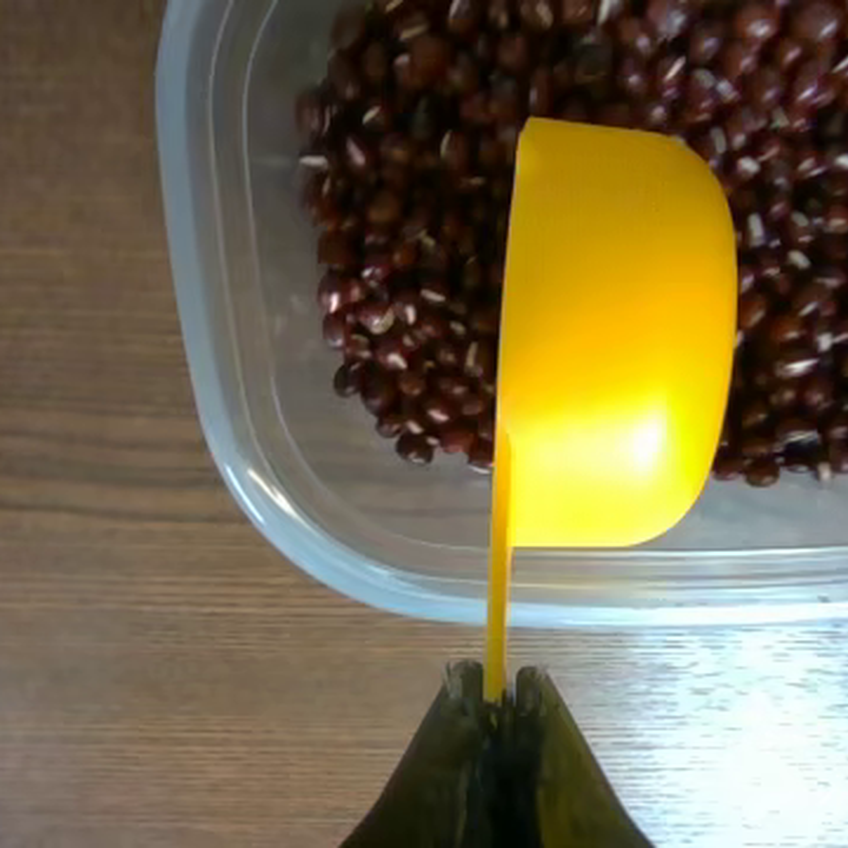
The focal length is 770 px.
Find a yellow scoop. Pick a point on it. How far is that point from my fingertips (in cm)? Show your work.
Where the fingertips would meet: at (507, 703), depth ~ 9.5 cm
Yellow scoop: at (618, 309), depth ~ 10.0 cm
Ahead = object depth - fingertip depth = 10.0 - 9.5 = 0.5 cm
Right of the fingertips ~ 1.4 cm
Down from the fingertips ~ -5.0 cm
Distance = sqrt(ahead**2 + right**2 + down**2) = sqrt(0.5**2 + 1.4**2 + (-5.0)**2) = 5.2 cm
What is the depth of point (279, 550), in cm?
20.3
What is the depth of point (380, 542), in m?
0.202
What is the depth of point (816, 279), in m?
0.143
